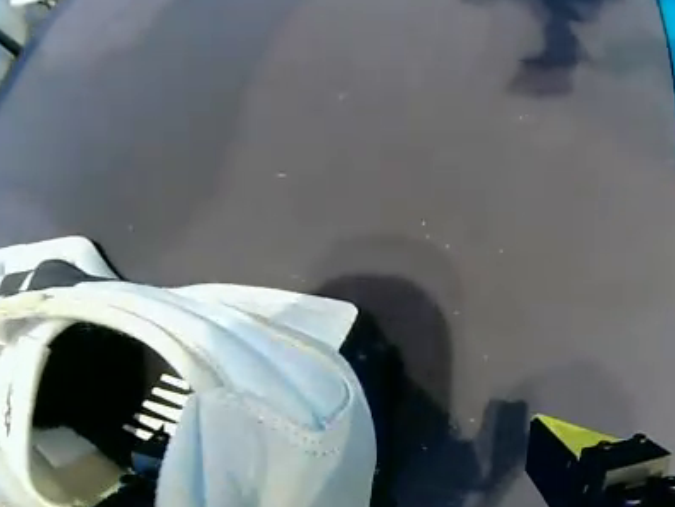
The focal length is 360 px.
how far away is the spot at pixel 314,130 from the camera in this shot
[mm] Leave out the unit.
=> 165
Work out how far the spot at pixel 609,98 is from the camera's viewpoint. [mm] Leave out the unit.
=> 151
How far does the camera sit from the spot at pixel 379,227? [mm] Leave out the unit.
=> 153
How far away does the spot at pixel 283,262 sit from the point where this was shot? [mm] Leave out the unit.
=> 155
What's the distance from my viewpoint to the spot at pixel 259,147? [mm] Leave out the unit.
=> 167
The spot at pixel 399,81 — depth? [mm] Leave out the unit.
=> 165
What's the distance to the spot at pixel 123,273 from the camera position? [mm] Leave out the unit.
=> 166
